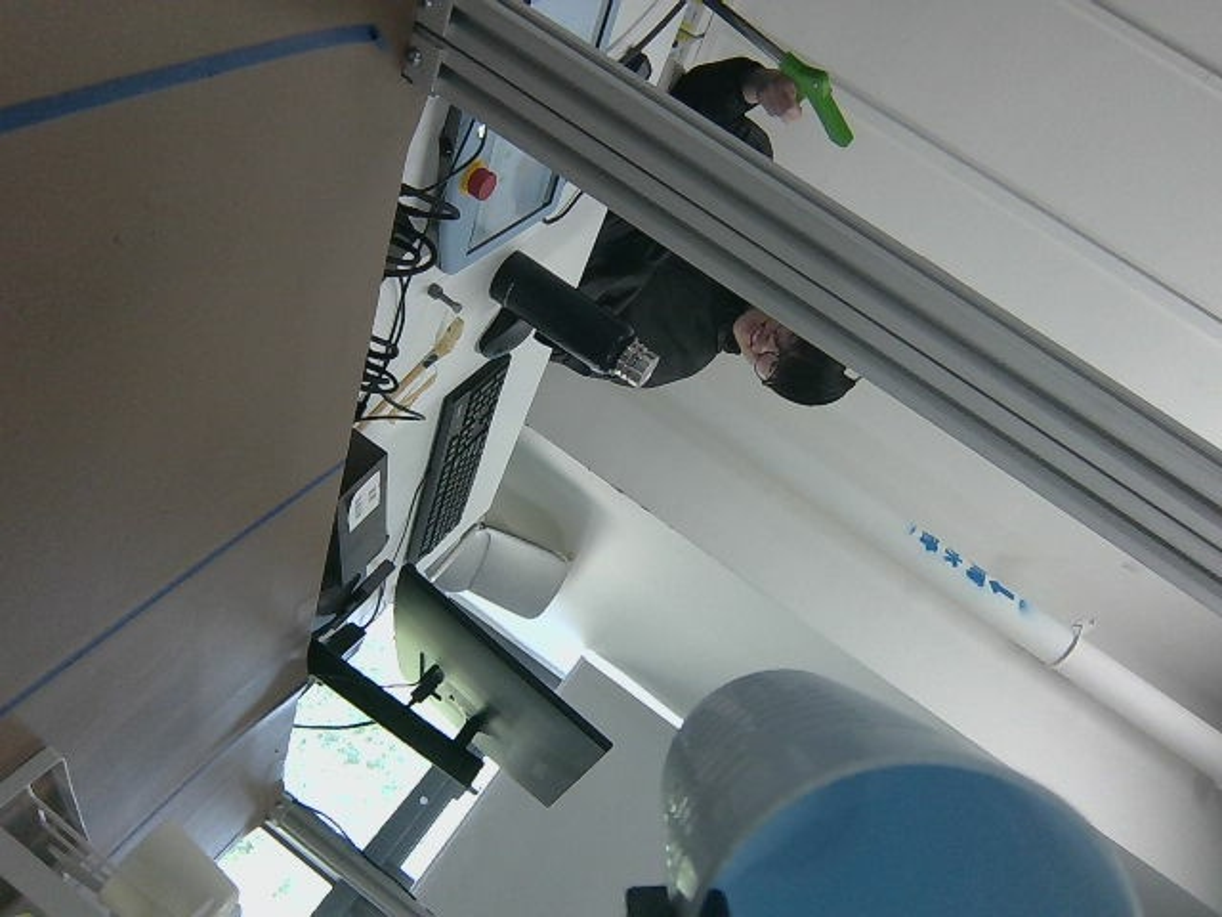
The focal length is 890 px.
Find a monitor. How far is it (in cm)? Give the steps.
Position in the image: (489, 696)
Edges: (393, 612), (583, 775)
Span in the image = sqrt((583 - 393)^2 + (775 - 612)^2) = 250 px
Real span ≈ 31.6 cm
Depth = focal length * real span / span in the image = 890 * 31.6 / 250 = 112.5 cm
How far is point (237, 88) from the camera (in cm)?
41.5
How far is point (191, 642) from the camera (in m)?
0.738
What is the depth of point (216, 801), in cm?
106.7
